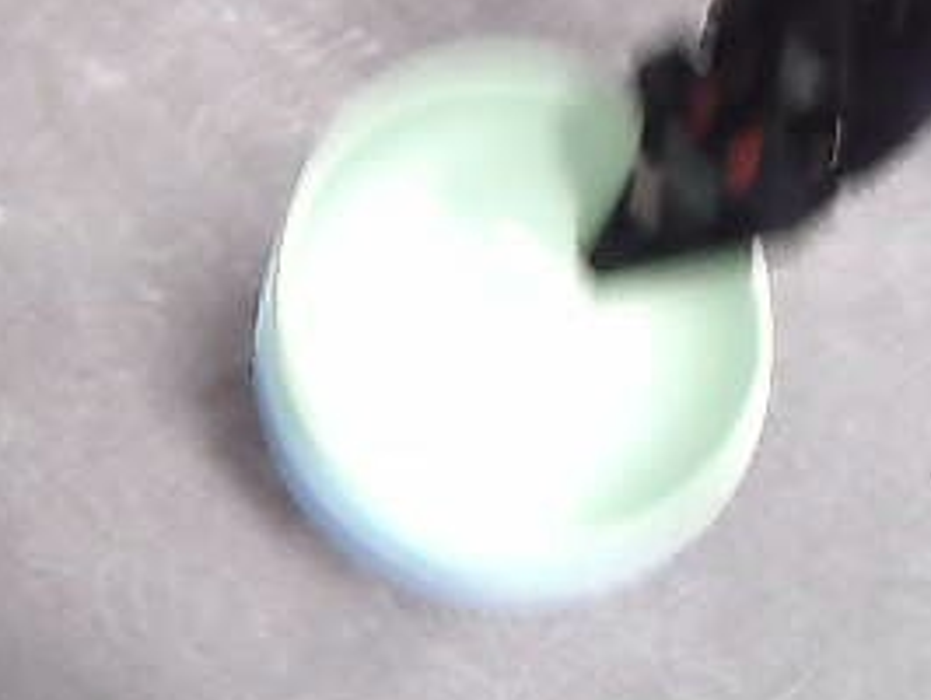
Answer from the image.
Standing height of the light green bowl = 12 cm
